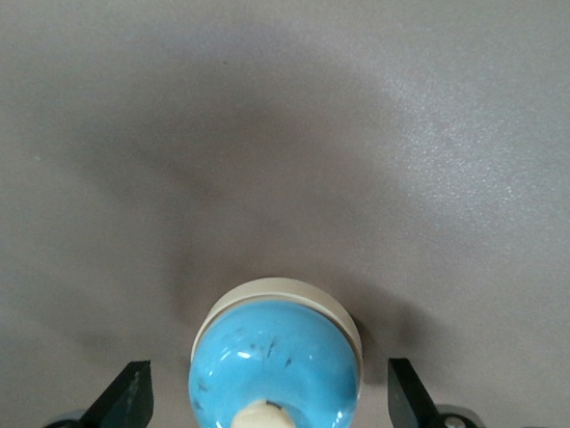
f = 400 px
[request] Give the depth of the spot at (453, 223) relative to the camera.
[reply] The estimated depth of the spot at (453, 223) from the camera is 5.4 inches.
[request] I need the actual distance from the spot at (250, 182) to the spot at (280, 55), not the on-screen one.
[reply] Straight-line distance, the spot at (250, 182) to the spot at (280, 55): 1.7 inches.
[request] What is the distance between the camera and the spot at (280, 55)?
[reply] The spot at (280, 55) has a depth from the camera of 5.2 inches.
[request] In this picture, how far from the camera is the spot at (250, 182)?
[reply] The camera sees the spot at (250, 182) at a depth of 5.6 inches.
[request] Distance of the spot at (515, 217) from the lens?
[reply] The spot at (515, 217) is at a depth of 5.3 inches.
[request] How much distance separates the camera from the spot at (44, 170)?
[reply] The camera depth at the spot at (44, 170) is 5.9 inches.
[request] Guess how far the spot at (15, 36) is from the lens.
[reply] Along the camera's viewing axis, the spot at (15, 36) is 5.5 inches out.
